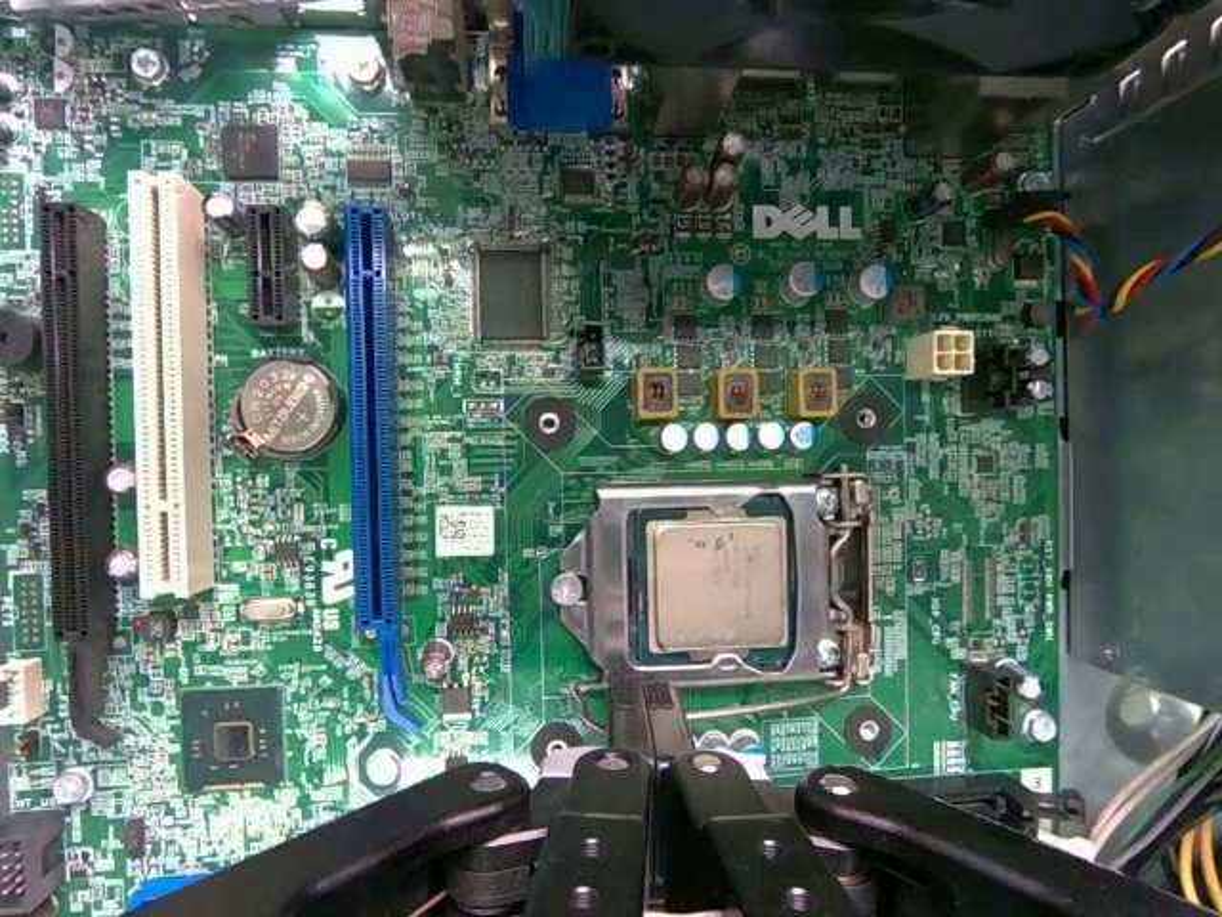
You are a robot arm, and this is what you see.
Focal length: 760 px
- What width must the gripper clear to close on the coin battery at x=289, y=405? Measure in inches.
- Best guess: 0.9 in.
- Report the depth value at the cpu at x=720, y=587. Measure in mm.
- About 172 mm.
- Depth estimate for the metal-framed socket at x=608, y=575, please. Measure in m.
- 0.171 m or so.
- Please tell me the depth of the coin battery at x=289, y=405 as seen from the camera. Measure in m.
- The camera is 0.161 m from the coin battery at x=289, y=405.
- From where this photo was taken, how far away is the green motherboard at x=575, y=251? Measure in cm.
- About 17.3 cm.
